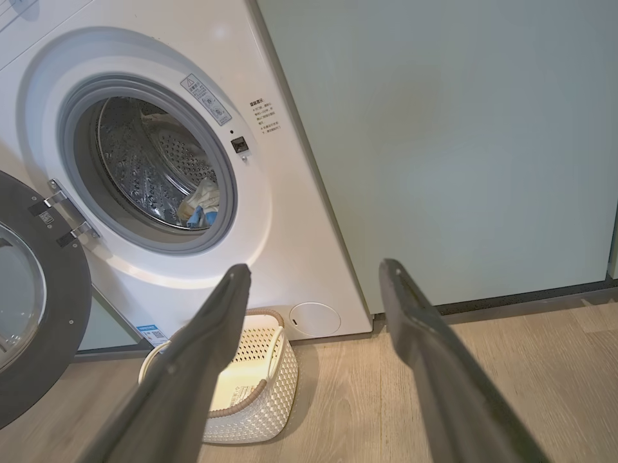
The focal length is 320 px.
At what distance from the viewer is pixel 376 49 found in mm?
376

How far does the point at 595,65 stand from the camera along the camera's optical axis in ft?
1.157

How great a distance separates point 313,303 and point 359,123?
14.65 inches

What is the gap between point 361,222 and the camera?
517 millimetres

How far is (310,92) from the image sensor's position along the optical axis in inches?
16.33

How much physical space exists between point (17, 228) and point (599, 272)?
994 mm

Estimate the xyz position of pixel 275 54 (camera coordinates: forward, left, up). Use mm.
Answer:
(404, 44, 230)

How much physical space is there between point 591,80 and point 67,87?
0.728m

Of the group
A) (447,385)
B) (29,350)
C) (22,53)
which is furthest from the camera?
(29,350)

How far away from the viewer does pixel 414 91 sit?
397 millimetres

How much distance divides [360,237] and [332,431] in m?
0.347

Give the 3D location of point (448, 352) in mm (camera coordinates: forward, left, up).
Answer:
(66, -30, -26)

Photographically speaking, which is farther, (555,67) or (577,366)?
(577,366)

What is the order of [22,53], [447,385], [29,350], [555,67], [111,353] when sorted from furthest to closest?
1. [111,353]
2. [29,350]
3. [22,53]
4. [555,67]
5. [447,385]

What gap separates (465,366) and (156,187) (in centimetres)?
87.9

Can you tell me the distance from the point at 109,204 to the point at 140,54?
1.056 ft

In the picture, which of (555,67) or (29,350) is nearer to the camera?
(555,67)

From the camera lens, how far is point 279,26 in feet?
1.234

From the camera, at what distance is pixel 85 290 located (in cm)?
61.5

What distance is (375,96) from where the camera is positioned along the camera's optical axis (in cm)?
40.7

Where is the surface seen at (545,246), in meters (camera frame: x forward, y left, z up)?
(0.498, -0.388, -0.025)

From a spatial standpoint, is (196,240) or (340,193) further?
(196,240)

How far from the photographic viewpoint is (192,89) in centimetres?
45.1
